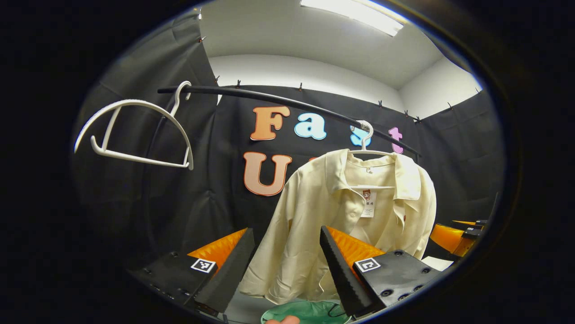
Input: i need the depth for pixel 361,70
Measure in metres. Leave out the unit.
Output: 1.561
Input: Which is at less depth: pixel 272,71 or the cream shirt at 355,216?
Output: cream shirt at 355,216
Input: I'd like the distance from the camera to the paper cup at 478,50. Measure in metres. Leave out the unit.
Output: not in the image
